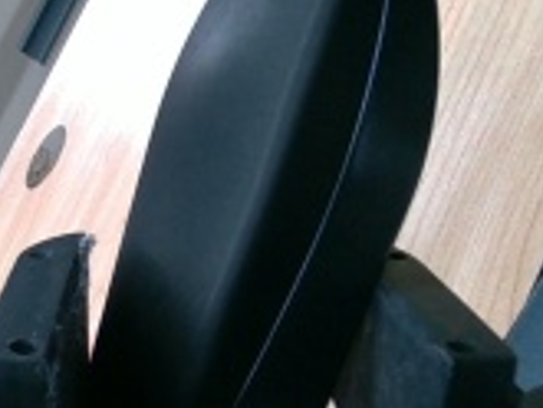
### How long would a straight line from pixel x=468, y=80 to the case located at x=261, y=218 be? Roughly is fine. Don't use digits.
One hundred seventy-five millimetres.

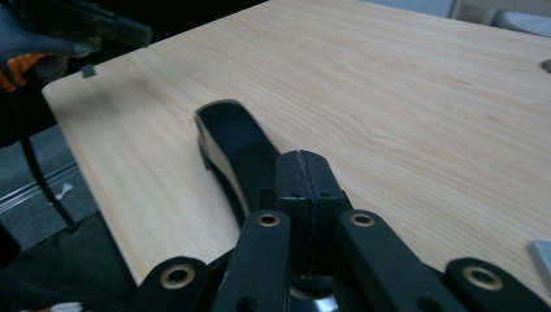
### How long would a straight line from pixel x=196, y=203 to the stapler located at x=235, y=144 be? Roughly is fine. Don't use digits.
Seventy-five millimetres.

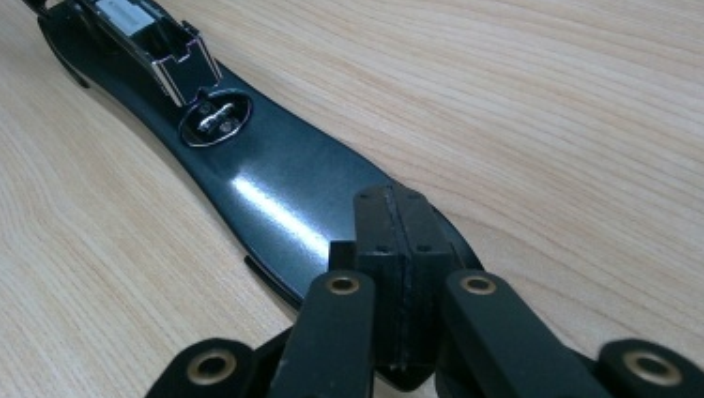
### How long would a straight line from the metal staple channel located at x=137, y=29 to the round anvil located at x=214, y=117 be? Roughly is fine. Don't use digits.
Thirty-six millimetres.

